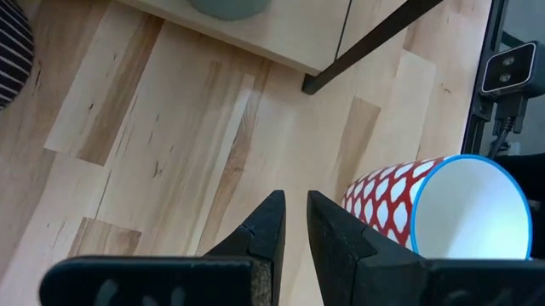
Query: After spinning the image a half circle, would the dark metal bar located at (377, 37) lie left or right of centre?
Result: left
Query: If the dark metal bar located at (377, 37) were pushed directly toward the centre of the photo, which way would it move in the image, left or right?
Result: left
